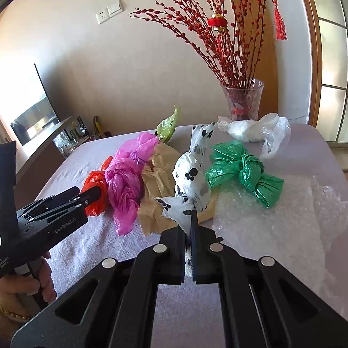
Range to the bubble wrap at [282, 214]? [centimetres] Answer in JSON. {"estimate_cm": 15.8}
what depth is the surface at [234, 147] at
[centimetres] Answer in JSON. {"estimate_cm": 23.5}
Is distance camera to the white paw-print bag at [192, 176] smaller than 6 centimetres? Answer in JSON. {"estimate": false}
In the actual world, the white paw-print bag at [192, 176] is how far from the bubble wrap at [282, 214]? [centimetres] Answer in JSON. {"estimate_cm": 12.2}
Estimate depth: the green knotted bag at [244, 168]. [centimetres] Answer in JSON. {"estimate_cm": 18.5}
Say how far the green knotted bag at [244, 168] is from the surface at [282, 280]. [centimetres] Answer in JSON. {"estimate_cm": 15.1}
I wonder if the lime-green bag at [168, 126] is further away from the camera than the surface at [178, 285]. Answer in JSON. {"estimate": true}
